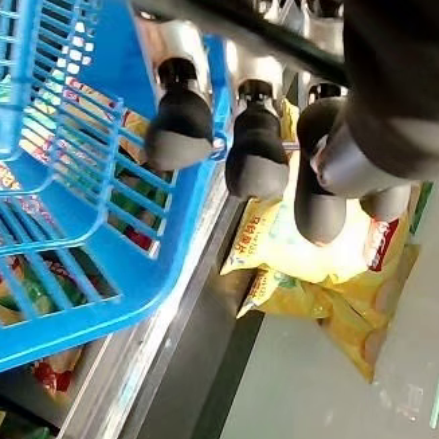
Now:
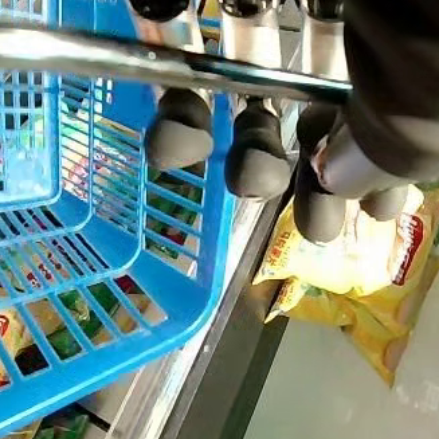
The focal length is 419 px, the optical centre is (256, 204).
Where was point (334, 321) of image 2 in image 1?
[311, 314]
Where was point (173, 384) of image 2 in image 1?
[131, 383]
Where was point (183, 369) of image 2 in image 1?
[142, 366]
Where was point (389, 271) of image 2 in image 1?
[366, 257]
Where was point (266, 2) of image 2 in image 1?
on the gripper
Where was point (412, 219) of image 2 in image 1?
hidden
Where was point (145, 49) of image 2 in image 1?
on the gripper
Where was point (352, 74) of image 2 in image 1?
on the gripper
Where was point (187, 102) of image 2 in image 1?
on the gripper
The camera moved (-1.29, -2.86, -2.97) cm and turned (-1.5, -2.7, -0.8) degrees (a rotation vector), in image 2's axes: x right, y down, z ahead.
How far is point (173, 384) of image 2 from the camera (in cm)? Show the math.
Same point in image 1: (131, 383)
Lens distortion: small
Corrected for the turn = (131, 383) rotated by (1.5, 2.7, 0.8) degrees = (151, 366)
Parallax in x = 151 - 173 = -22 px
Pixels from centre = 151 - 256 = -105 px
Depth = (focal length · move right - pixels from centre · move ahead) / parallax = (419 · (-1.29) - (-105) · (-2.97)) / (-22) = (-540.51 - 311.85) / (-22) = -852.36 / (-22) = 38.7 cm
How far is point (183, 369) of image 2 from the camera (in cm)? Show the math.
Same point in image 1: (142, 366)
Lens distortion: small
Corrected for the turn = (142, 366) rotated by (1.5, 2.7, 0.8) degrees = (162, 350)
Parallax in x = 162 - 183 = -21 px
Pixels from centre = 162 - 256 = -94 px
Depth = (focal length · move right - pixels from centre · move ahead) / parallax = (419 · (-1.29) - (-94) · (-2.97)) / (-21) = (-540.51 - 279.18) / (-21) = -819.69 / (-21) = 39.0 cm
